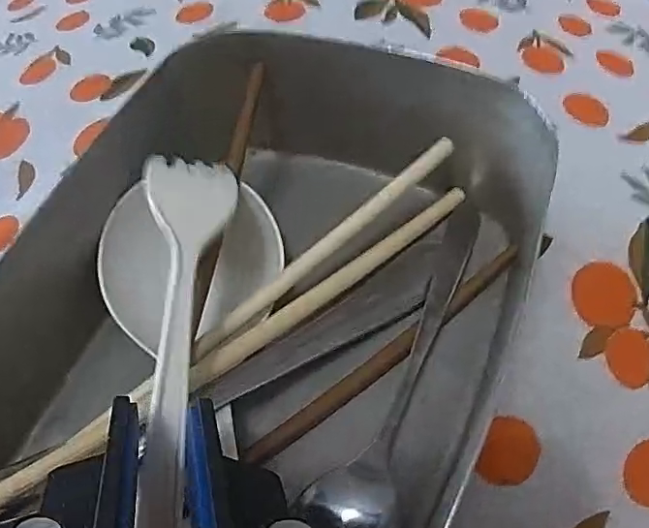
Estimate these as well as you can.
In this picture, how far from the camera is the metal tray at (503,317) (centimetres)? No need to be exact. ~18 centimetres
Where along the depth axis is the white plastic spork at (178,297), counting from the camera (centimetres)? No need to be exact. ~14 centimetres
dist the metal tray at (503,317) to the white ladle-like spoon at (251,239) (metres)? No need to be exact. ~0.08 metres
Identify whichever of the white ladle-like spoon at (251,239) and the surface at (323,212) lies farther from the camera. The surface at (323,212)
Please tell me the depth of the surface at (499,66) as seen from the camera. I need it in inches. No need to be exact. ~10 inches
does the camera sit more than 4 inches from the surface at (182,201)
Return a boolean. True
